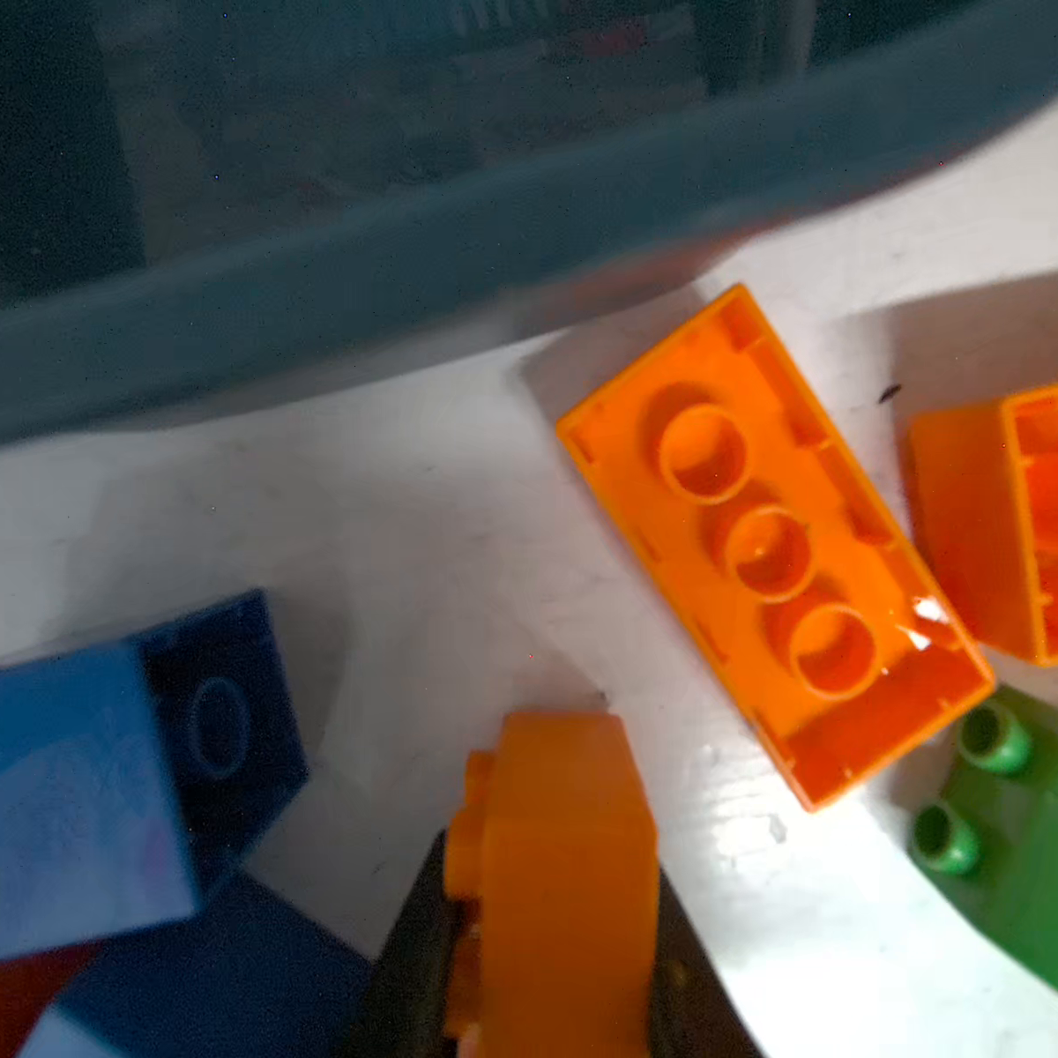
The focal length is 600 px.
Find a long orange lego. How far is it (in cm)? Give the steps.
Location: (743, 504)
Edges: (645, 354), (905, 751)
Span in pixels = sqrt((905 - 645)^2 + (751 - 354)^2) = 475 px
Actual span: about 6.5 cm
Distance = focal length * actual span / span in pixels = 600 * 6.5 / 475 = 8.2 cm
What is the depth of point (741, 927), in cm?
10.0
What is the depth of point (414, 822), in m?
0.100
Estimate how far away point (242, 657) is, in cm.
9.3
